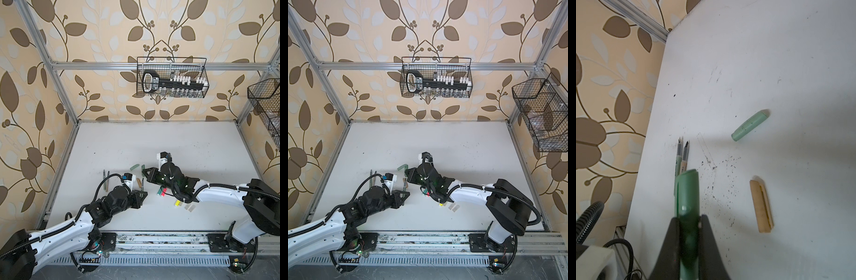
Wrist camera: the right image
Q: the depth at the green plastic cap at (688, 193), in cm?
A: Its depth is about 8.7 centimeters.
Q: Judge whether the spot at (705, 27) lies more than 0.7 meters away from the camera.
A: no
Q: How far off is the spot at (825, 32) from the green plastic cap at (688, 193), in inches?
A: Roughly 9.7 inches.
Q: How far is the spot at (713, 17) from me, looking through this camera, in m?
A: 0.393 meters or so.
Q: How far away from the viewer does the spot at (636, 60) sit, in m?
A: The depth is 0.549 meters.
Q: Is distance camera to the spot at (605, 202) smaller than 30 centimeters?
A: no
